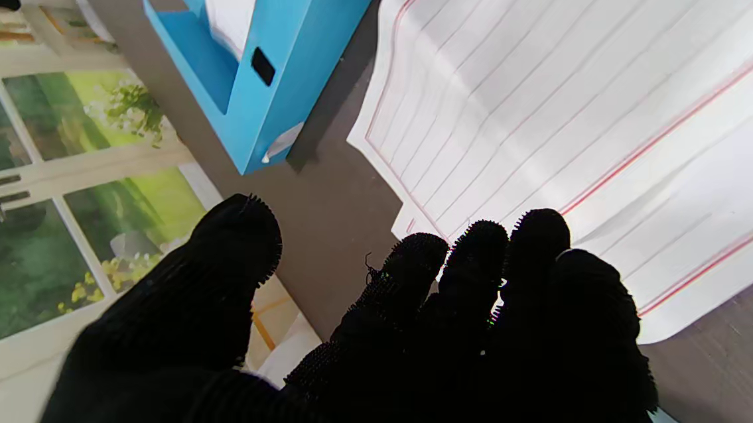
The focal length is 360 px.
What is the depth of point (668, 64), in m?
0.160
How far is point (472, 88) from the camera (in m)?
0.227
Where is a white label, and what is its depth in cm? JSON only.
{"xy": [281, 142], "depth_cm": 38.4}
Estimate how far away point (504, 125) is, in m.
0.223
